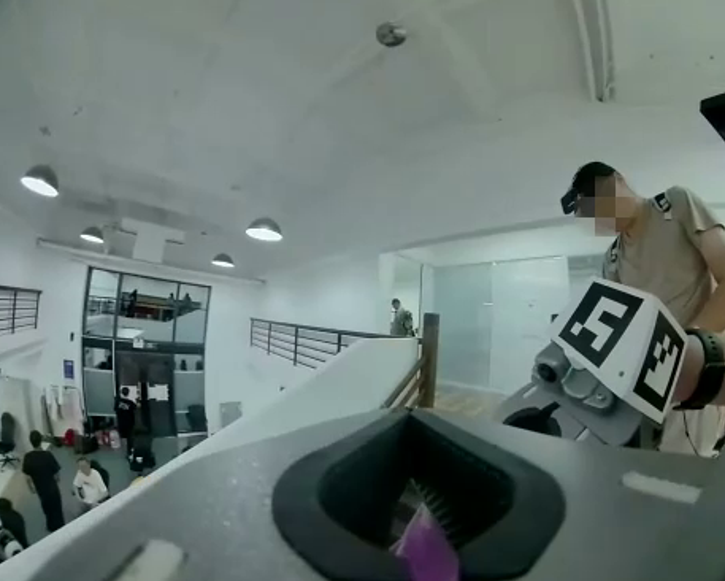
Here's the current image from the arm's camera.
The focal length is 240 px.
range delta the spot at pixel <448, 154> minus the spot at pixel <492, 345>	-114cm
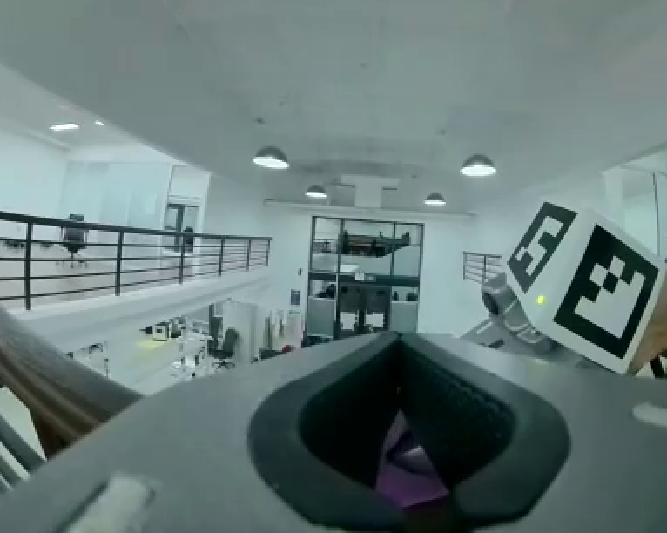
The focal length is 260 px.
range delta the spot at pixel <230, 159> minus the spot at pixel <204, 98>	145cm
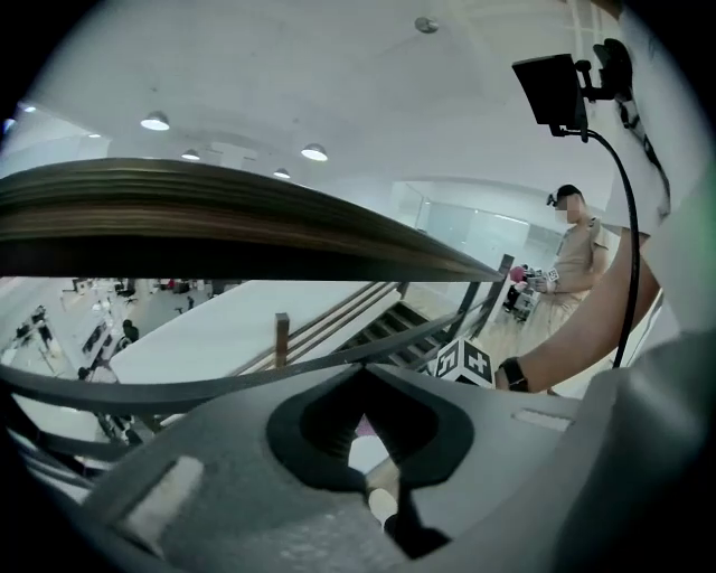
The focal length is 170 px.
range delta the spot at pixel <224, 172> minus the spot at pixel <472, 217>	-336cm
